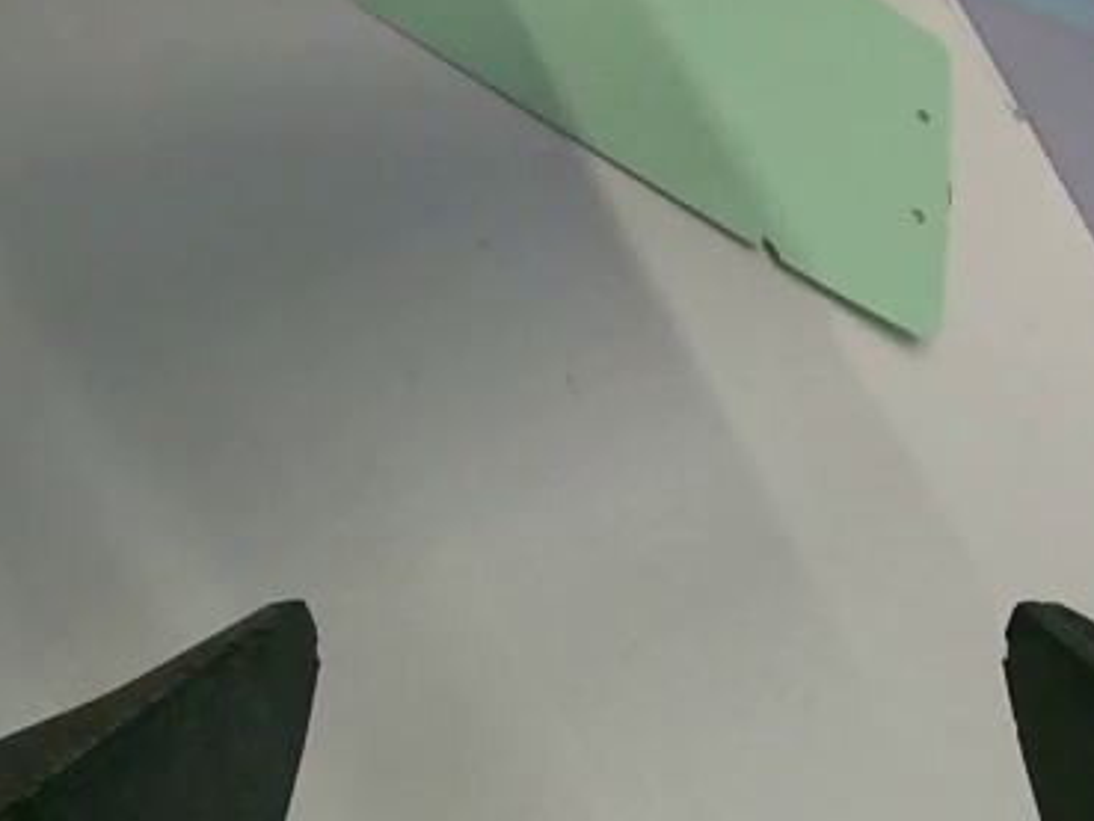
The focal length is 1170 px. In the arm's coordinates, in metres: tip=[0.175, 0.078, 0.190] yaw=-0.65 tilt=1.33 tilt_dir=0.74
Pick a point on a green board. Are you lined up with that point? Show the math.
Green board: pixel (710, 57)
Spot straight below the gripper: (190, 813)
Error right in the image ≈ 0.180 m
Error up in the image ≈ 0.354 m
Image right, in the arm's axes = (cos(yaw), sin(yaw)) = (cos(-0.65), sin(-0.65)) = (0.796, -0.605)
Image up, in the arm's axes = (-sin(yaw), cos(yaw)) = (0.605, 0.796)
Move = error right × image right + error up × image up = 0.180 × (0.796, -0.605) + 0.354 × (0.605, 0.796) = (0.357, 0.173) m
Target = tip + move = (0.175, 0.078) + (0.357, 0.173) = (0.532, 0.251) m
Length of the move = √(0.357² + 0.173²) = 0.397 m
Lined up (within 0.02 m)? 0.397 ≥ 0.02, so no
